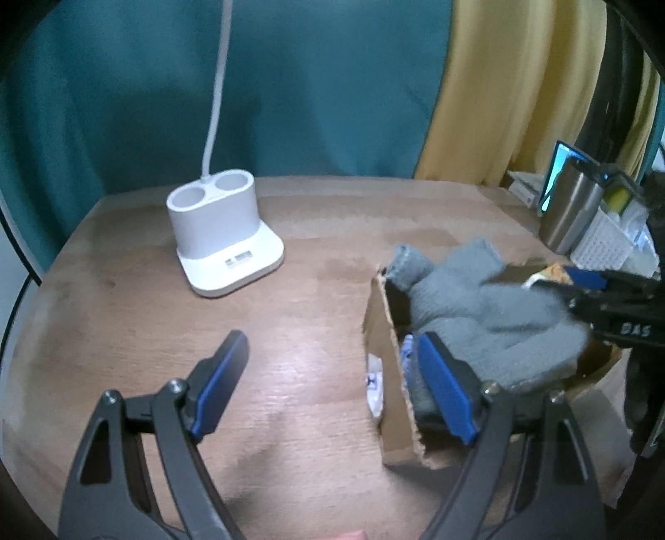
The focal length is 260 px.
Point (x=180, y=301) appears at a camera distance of 20.7 cm.
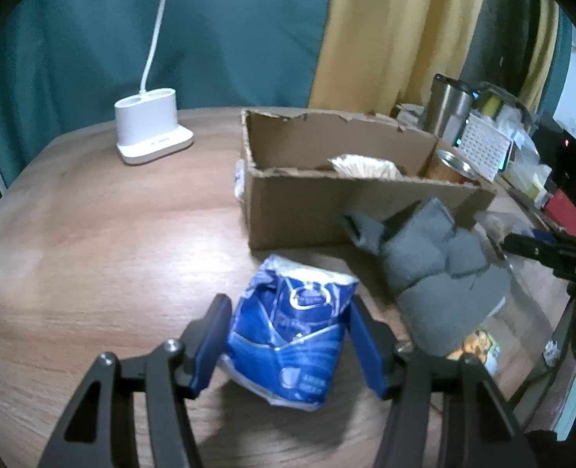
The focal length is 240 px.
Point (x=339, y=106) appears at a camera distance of 49.9 cm.
